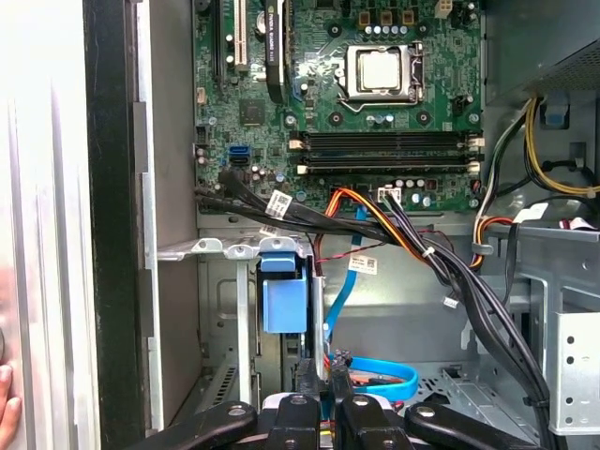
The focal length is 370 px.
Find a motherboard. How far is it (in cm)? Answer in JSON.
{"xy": [323, 96], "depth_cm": 31.5}
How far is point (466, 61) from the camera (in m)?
0.315
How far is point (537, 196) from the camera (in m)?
0.329
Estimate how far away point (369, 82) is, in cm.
31.0
